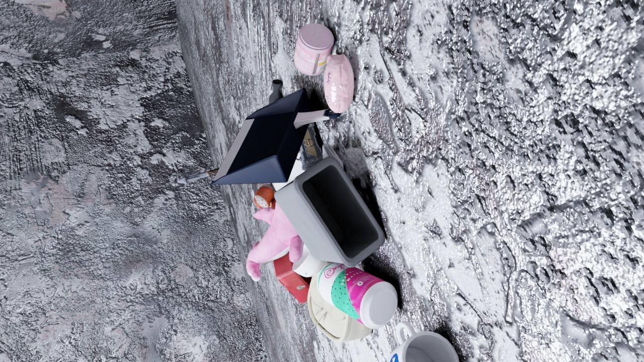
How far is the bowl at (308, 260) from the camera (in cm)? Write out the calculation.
Edge pixels: (304, 245), (325, 264)
True size ≈ 6.7 cm
Size in the image = √((325 - 304)² + (264 - 245)²) = 28 px
Focal length ≈ 460 px
Distance = focal length · true size / size in the image = 460 · 6.7 / 28 = 110.1 cm
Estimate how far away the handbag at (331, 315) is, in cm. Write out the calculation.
Edge pixels: (312, 276), (364, 337)
True size ≈ 18.7 cm
Size in the image = √((364 - 312)² + (337 - 276)²) = 80 px
Distance = focal length · true size / size in the image = 460 · 18.7 / 80 = 107.5 cm
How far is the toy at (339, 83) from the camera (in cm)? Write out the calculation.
Edge pixels: (339, 54), (339, 113)
True size ≈ 10.7 cm
Size in the image = 113 - 54 = 59 px
Distance = focal length · true size / size in the image = 460 · 10.7 / 59 = 83.4 cm
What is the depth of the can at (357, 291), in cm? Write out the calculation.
Edge pixels: (320, 269), (393, 314)
True size ≈ 16.7 cm
Size in the image = √((393 - 320)² + (314 - 269)²) = 86 px
Distance = focal length · true size / size in the image = 460 · 16.7 / 86 = 89.3 cm
